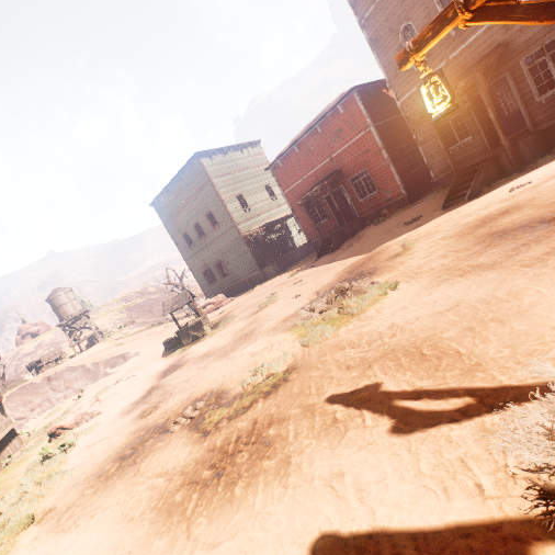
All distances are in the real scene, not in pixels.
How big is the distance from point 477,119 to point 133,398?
17092 millimetres

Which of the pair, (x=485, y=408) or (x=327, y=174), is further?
(x=327, y=174)

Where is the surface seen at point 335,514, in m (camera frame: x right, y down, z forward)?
(0.46, 1.91, 2.72)

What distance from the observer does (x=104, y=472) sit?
6.09 metres

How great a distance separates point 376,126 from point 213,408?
60.2 feet

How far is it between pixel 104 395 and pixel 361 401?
1456 cm

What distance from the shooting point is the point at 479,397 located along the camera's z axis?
3.28m

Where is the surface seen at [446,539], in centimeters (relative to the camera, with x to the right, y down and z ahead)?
(105, 164, 217)

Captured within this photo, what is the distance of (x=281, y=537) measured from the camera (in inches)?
108

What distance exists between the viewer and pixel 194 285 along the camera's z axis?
60.9 meters

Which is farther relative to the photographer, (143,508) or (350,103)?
(350,103)

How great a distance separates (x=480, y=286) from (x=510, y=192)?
6.93m

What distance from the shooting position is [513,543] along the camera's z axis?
1.97 meters

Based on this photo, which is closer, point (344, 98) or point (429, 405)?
point (429, 405)

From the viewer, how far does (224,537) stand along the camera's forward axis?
3038mm

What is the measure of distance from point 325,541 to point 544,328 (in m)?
3.08

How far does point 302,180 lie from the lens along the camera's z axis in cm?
2442

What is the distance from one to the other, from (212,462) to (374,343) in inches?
118

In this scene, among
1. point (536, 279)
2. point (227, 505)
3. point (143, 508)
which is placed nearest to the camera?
point (227, 505)

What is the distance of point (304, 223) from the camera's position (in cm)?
2590

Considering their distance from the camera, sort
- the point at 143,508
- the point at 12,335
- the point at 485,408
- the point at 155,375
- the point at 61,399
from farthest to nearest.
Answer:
the point at 12,335 > the point at 61,399 > the point at 155,375 > the point at 143,508 > the point at 485,408

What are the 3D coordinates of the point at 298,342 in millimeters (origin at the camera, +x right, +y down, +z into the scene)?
(439, 1434, 7590)

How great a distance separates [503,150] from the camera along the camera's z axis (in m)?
13.3
